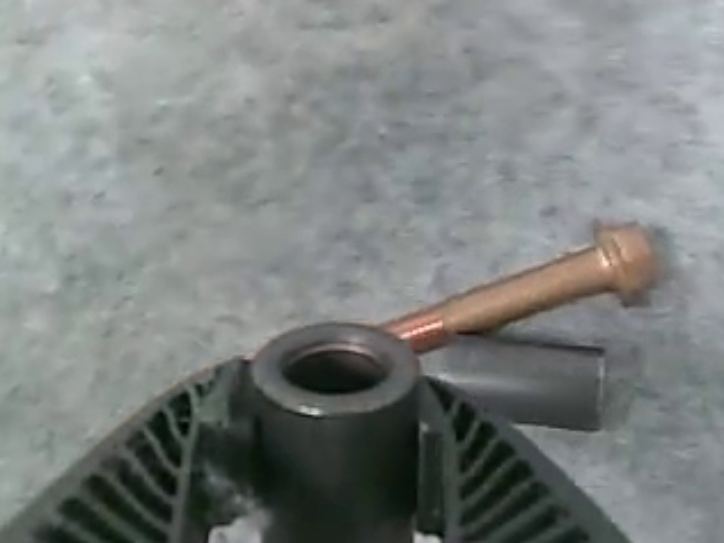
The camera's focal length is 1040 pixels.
Say the depth of point 363,525. Use centimeters. No need to be exact. about 12cm
Does point 8,230 lie farther from the camera than point 324,415? (Y/N) Y
Is distance camera to point 537,216 smaller than 10cm? (Y/N) N
Can you tell how far point 298,537 is from the camera in centimeters? No need to be exact. about 12cm
Please determine how far apart point 298,537 and point 324,415 are. Use centimeters. No need to be exact. about 2cm
So how far away from us is point 193,21 in this picture in centimeters? No need to be exact. about 28cm
What's the camera's distance to point 1,349 in centimeters? No need to be exact. about 25cm
